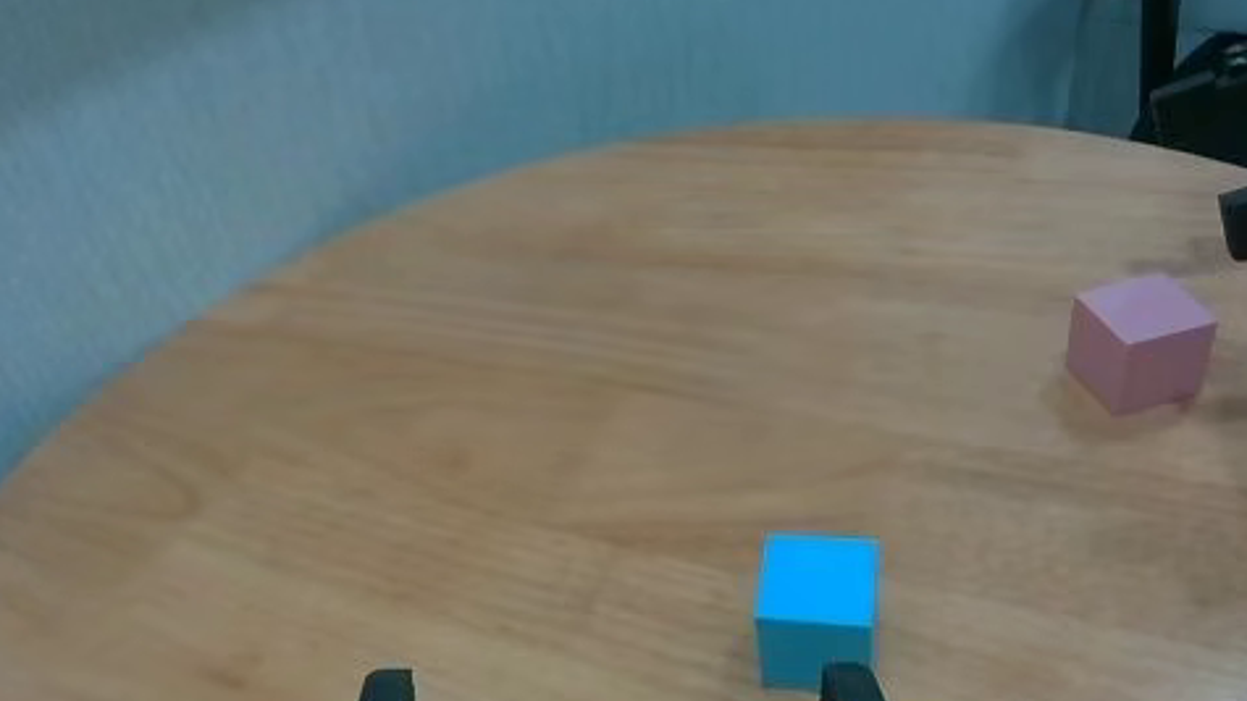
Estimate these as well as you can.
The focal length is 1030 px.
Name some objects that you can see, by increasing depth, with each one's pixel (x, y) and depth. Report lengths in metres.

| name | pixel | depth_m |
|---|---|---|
| blue cube | [815, 607] | 0.265 |
| pink cube | [1140, 342] | 0.317 |

